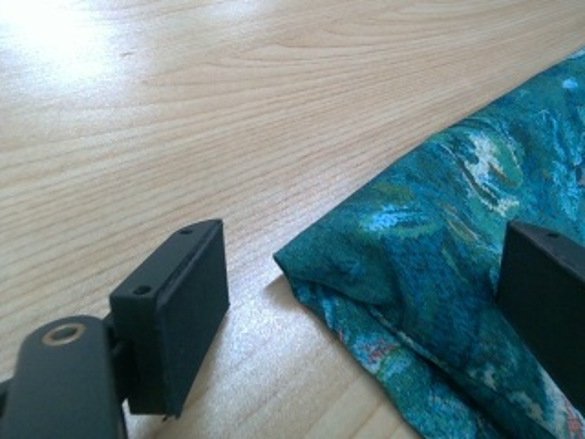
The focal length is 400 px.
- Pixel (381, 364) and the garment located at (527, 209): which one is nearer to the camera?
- pixel (381, 364)
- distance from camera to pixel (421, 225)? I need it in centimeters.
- 10.5cm
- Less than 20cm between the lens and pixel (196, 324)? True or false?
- true
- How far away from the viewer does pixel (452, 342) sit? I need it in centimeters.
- 9.8cm
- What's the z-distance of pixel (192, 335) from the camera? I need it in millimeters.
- 74mm
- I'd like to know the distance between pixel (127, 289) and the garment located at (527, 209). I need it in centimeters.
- 12.0cm
